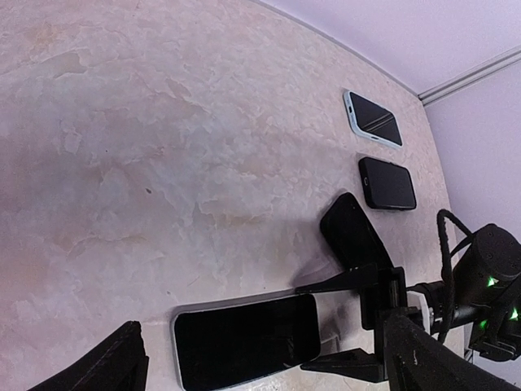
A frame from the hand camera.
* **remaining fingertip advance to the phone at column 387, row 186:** 0.310 m.
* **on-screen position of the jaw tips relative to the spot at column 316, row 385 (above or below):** Above.
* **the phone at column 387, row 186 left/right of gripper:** Right.
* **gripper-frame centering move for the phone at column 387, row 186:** Right by 0.193 m and down by 0.080 m.
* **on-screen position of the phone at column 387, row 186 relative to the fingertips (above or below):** Above.
